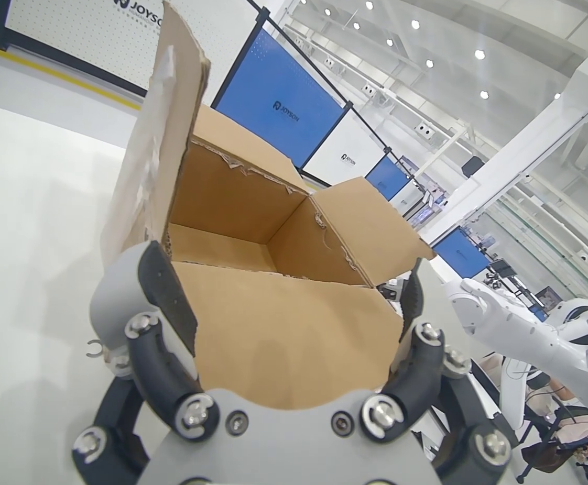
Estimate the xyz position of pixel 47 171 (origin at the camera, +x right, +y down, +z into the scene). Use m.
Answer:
(-0.354, -0.103, 0.337)

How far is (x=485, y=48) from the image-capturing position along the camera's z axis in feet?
14.505

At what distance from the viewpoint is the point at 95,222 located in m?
0.335

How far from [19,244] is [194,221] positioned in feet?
0.739

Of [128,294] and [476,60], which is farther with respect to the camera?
[476,60]

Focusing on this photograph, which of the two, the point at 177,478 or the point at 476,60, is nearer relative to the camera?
the point at 177,478

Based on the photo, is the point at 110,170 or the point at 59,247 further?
the point at 110,170

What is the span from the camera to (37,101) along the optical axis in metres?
1.285

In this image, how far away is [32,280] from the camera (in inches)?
9.41

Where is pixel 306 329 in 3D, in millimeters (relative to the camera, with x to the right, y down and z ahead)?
(10, 68, 195)

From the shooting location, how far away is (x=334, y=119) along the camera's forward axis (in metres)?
3.207

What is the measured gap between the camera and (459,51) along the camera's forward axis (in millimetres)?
4774

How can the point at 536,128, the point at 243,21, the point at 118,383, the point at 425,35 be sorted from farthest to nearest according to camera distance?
the point at 425,35 → the point at 536,128 → the point at 243,21 → the point at 118,383

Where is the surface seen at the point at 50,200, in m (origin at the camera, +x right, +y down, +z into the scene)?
(-0.323, -0.056, 0.312)

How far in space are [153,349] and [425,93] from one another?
24.015 ft

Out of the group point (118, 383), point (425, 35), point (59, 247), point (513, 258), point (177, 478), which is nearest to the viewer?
point (177, 478)

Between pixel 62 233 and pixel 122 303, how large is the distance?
0.315 m

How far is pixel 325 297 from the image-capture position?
250mm

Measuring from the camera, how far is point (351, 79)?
6014 millimetres

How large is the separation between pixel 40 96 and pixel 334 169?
335.8 centimetres

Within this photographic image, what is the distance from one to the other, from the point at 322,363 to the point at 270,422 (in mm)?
130

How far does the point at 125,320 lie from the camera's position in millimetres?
79
